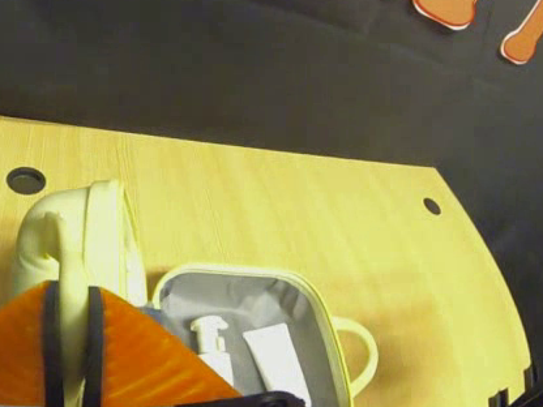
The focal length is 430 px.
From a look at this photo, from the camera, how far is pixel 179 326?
0.499 meters

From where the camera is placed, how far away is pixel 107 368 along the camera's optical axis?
0.314 ft

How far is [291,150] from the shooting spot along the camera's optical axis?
852mm

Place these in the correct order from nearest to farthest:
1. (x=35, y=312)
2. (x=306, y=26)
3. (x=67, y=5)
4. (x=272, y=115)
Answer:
(x=35, y=312)
(x=67, y=5)
(x=306, y=26)
(x=272, y=115)

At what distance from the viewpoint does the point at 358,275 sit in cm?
74.4

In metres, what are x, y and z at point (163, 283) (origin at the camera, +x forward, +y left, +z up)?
(0.476, 0.119, -0.108)

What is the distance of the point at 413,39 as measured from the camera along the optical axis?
1.964 ft

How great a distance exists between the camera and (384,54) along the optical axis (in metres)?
0.618

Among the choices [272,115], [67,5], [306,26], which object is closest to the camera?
[67,5]

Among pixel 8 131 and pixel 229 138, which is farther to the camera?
pixel 229 138

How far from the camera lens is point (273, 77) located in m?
0.632

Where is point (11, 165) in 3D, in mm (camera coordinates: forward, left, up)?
(549, 397, 59)

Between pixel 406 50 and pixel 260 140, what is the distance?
13.13 inches

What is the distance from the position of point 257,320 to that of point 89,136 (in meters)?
0.460

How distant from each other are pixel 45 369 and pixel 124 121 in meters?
0.646

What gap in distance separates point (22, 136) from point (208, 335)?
47.9cm

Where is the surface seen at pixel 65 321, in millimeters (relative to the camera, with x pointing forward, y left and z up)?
(120, 61, -46)

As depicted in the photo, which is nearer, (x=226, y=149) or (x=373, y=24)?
(x=373, y=24)

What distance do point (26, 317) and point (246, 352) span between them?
1.457 ft

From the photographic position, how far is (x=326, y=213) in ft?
2.735

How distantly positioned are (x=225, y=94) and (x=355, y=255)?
409mm

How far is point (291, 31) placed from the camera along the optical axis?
55.8 centimetres

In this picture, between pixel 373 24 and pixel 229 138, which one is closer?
pixel 373 24
